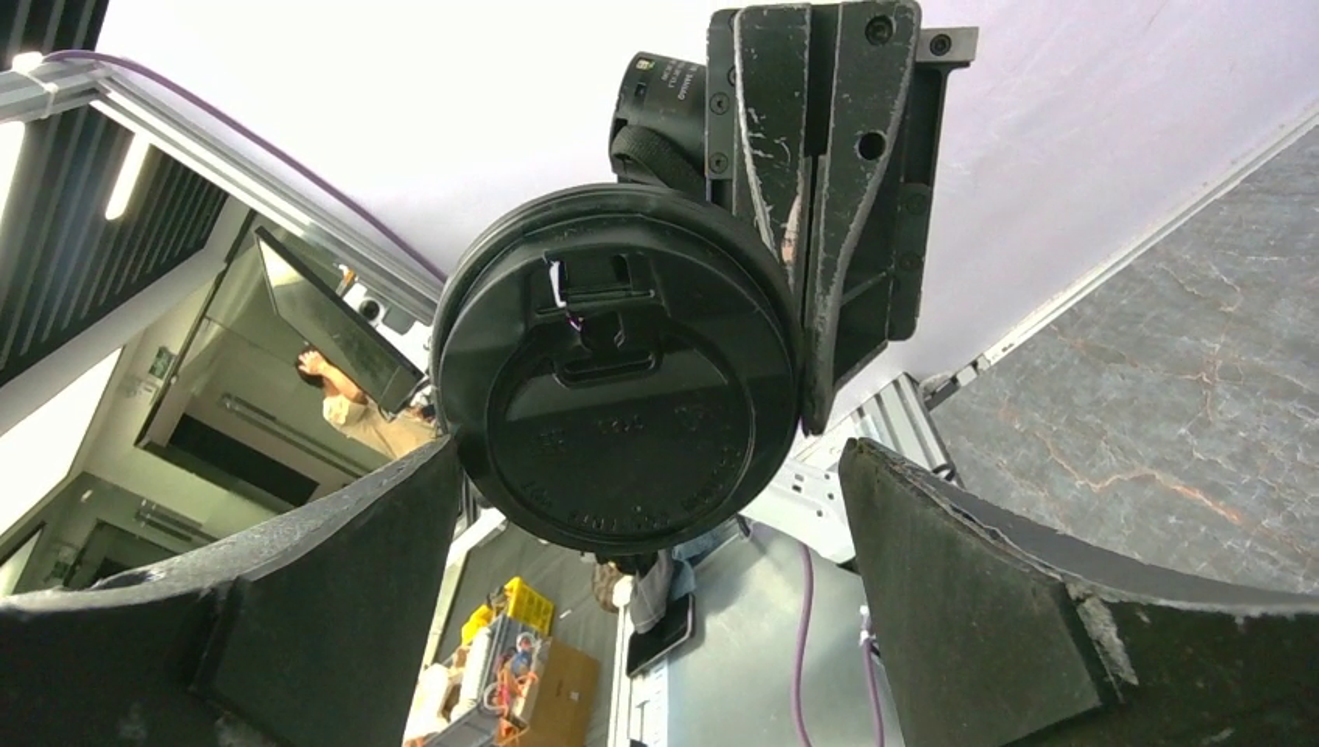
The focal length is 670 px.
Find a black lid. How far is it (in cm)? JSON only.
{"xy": [616, 346], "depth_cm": 13.6}
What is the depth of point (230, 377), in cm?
521.2
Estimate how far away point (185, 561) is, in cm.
8.0
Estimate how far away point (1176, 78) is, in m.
0.651
